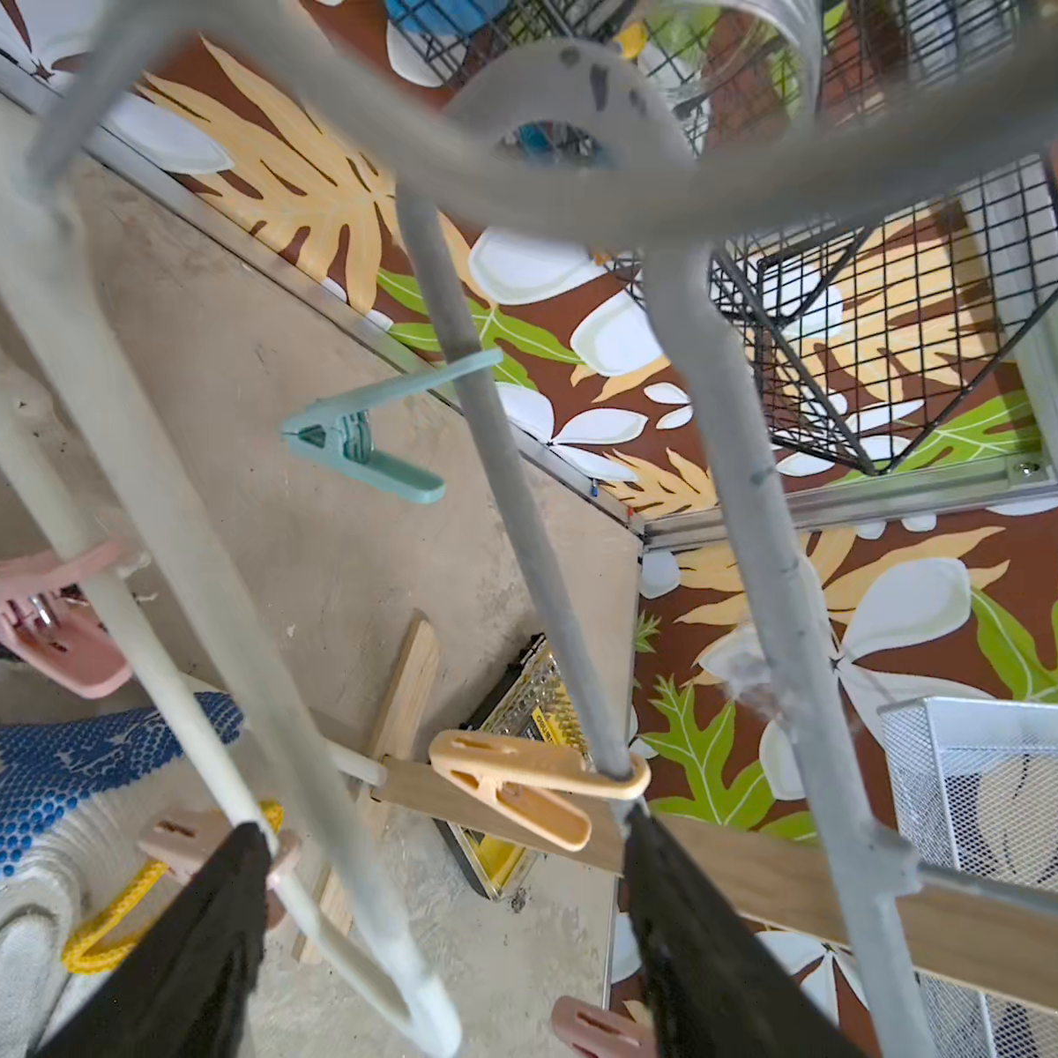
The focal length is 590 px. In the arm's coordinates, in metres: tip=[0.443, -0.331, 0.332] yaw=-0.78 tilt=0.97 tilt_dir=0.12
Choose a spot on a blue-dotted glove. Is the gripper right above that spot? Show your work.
Blue-dotted glove: pixel (55, 778)
Where the gripper would land: (64, 727)
Gap right in the picture ≈ -0.009 m
Gap up in the picture ≈ -0.018 m
Picture right, in the arm's axes = (cos(yaw), sin(yaw)) = (cos(-0.78), sin(-0.78)) = (0.711, -0.703)
Picture up, in the arm's axes = (-sin(yaw), cos(yaw)) = (0.703, 0.711)
Move = gap right × picture right + gap up × picture up = -0.009 × (0.711, -0.703) + (-0.018) × (0.703, 0.711) = (-0.019, -0.006) m
New position = tip + move = (0.443, -0.331) + (-0.019, -0.006) = (0.424, -0.337) m
Distance to move = √((-0.019)² + (-0.006)²) = 0.01992 m
Lined up (within 0.02 m)? 0.01992 < 0.02, so yes
